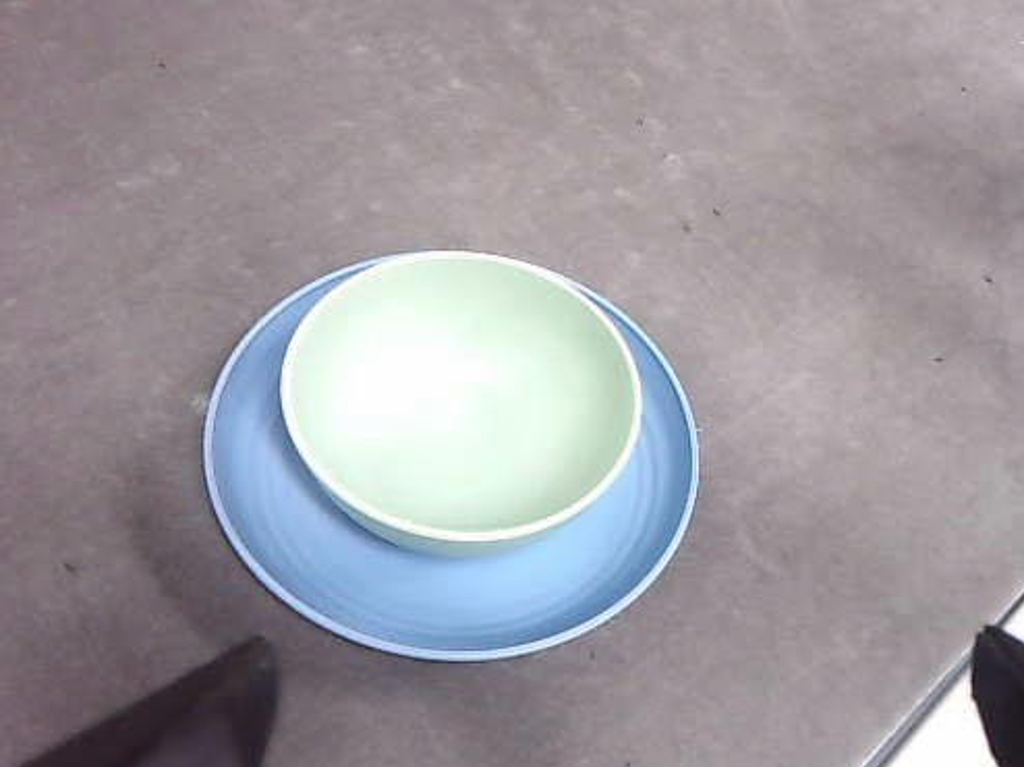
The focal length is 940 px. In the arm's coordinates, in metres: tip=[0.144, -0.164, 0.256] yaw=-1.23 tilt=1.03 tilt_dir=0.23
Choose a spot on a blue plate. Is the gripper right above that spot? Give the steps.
Blue plate: at (614, 533)
Spot straight below the gripper: below the image
Error right in the image ~ 0.033 m
Error up in the image ~ 0.155 m
Image right, in the arm's axes = (cos(yaw), sin(yaw)) = (cos(-1.23), sin(-1.23)) = (0.334, -0.942)
Image up, in the arm's axes = (-sin(yaw), cos(yaw)) = (0.942, 0.334)
Move = error right * image right + error up * image up = 0.033 * (0.334, -0.942) + 0.155 * (0.942, 0.334) = (0.157, 0.021) m
New position = tip + move = (0.144, -0.164) + (0.157, 0.021) = (0.301, -0.143) m
Length of the move = sqrt(0.157**2 + 0.021**2) = 0.158 m
Lined up (within 0.02 m)? 0.158 >= 0.02, so no
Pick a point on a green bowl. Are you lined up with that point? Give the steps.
Green bowl: at (459, 392)
Spot straight below the gripper: below the image
Error right in the image ~ -0.039 m
Error up in the image ~ 0.222 m
Image right, in the arm's axes = (cos(yaw), sin(yaw)) = (cos(-1.23), sin(-1.23)) = (0.334, -0.942)
Image up, in the arm's axes = (-sin(yaw), cos(yaw)) = (0.942, 0.334)
Move = error right * image right + error up * image up = -0.039 * (0.334, -0.942) + 0.222 * (0.942, 0.334) = (0.196, 0.111) m
New position = tip + move = (0.144, -0.164) + (0.196, 0.111) = (0.340, -0.053) m
Length of the move = sqrt(0.196**2 + 0.111**2) = 0.225 m
Lined up (within 0.02 m)? 0.225 >= 0.02, so no
